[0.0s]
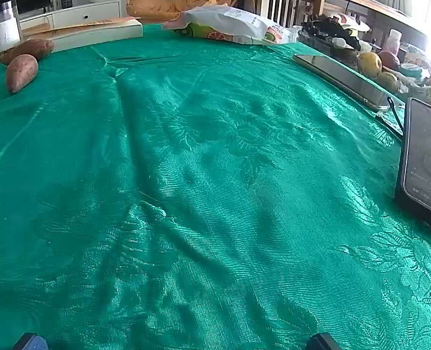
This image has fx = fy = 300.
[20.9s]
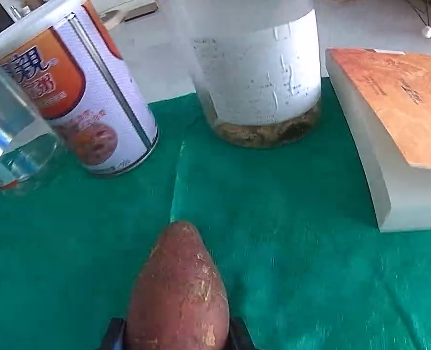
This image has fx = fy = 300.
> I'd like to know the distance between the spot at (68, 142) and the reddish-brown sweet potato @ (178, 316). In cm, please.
12.7 cm.
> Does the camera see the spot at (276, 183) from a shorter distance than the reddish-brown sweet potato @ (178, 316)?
No.
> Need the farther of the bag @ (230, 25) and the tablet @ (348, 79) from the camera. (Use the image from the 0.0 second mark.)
The bag.
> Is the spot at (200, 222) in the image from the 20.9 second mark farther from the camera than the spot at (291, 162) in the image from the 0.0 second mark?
No.
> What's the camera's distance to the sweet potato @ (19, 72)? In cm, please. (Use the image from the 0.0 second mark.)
28.4 cm.
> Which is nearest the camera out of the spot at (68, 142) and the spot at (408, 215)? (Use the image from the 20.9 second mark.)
The spot at (408, 215).
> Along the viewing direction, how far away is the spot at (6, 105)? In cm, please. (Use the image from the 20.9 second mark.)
17.6 cm.
